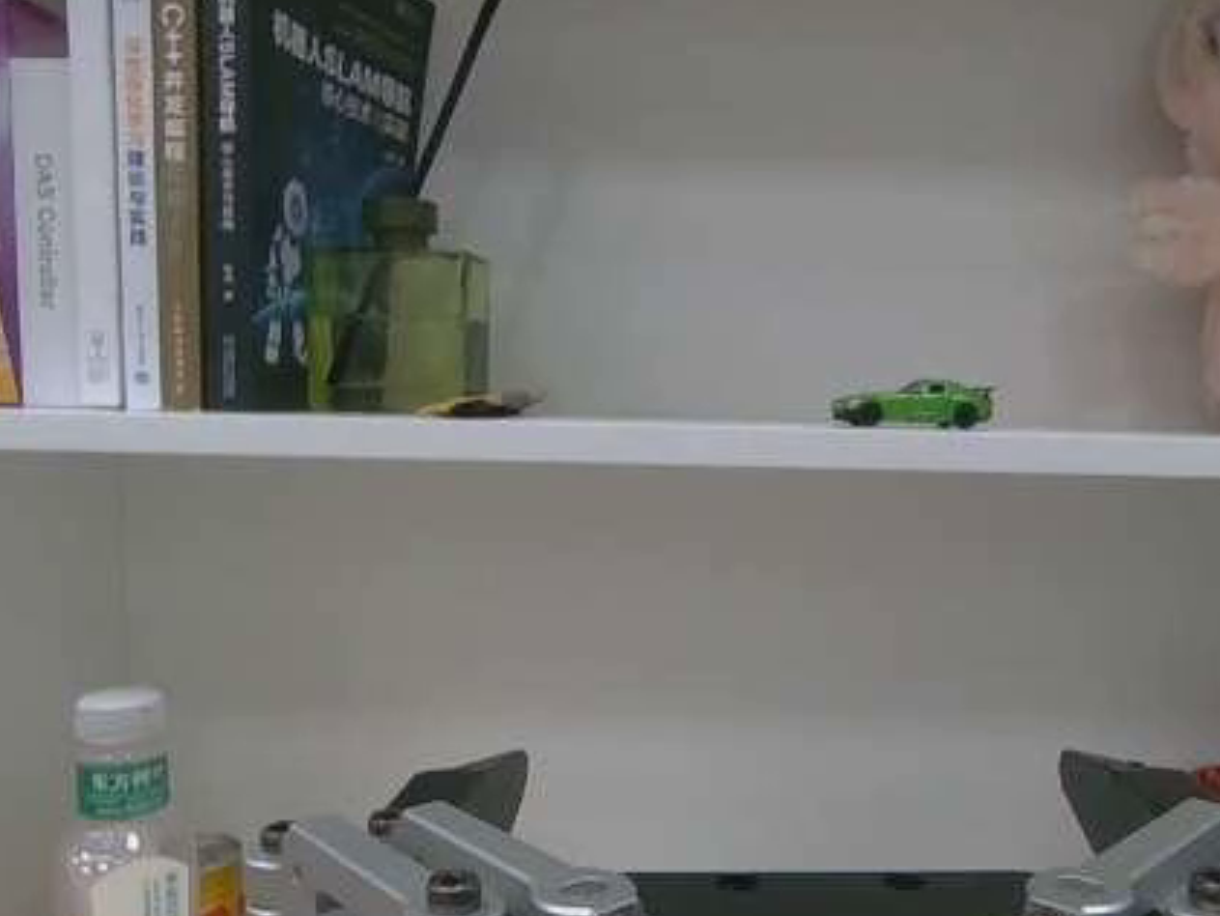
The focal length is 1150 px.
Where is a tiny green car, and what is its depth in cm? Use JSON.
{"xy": [928, 401], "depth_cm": 57.5}
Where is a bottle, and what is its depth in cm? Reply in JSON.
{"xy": [126, 871], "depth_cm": 54.6}
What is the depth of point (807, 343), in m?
0.752
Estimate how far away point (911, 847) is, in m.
0.786
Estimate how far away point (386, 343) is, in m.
0.620
